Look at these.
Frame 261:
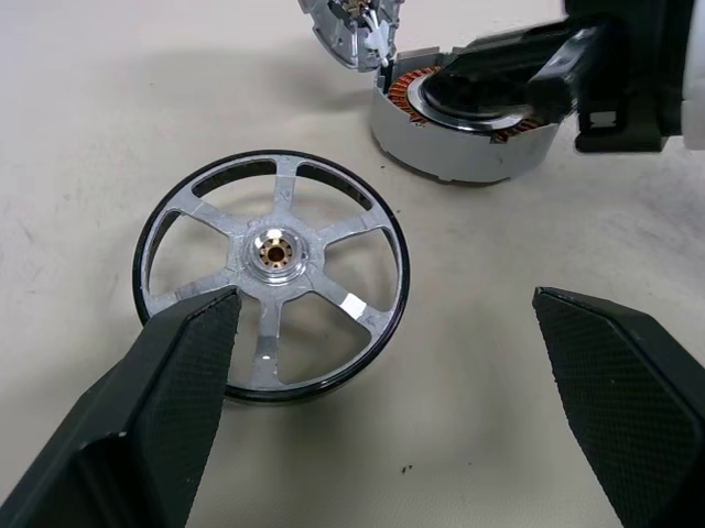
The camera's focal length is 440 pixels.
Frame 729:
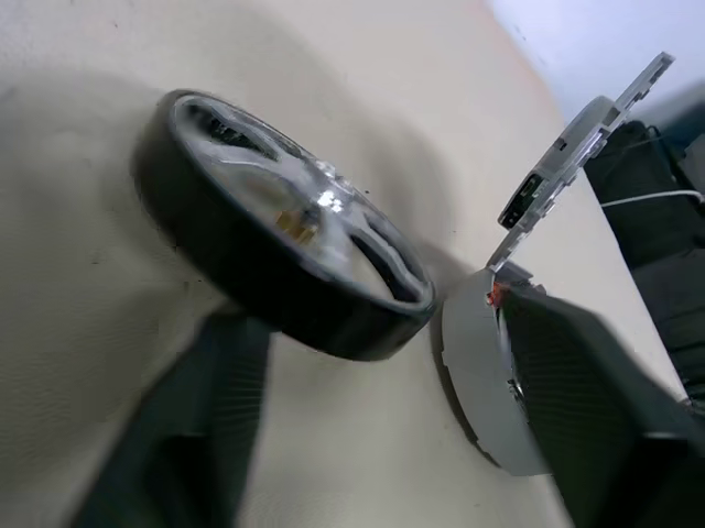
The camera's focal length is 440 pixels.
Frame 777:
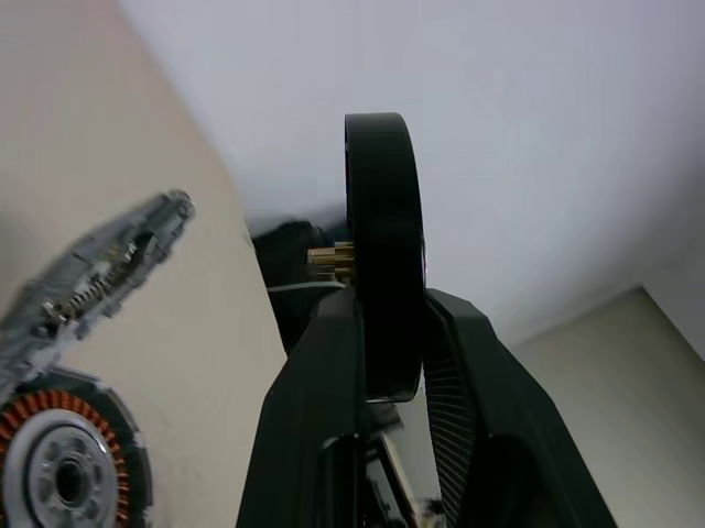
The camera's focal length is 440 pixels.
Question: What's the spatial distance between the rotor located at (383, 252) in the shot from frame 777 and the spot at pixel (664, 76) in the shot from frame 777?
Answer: roughly 115.8 centimeters

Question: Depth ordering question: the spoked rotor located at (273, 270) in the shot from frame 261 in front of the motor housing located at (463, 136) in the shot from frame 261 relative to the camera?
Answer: yes

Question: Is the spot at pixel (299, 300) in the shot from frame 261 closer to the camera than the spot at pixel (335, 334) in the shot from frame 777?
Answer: no

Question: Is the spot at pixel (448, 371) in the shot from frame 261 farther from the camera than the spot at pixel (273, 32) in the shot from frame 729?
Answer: no

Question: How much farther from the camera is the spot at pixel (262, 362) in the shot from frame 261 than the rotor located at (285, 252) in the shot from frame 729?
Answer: 4.1 centimeters

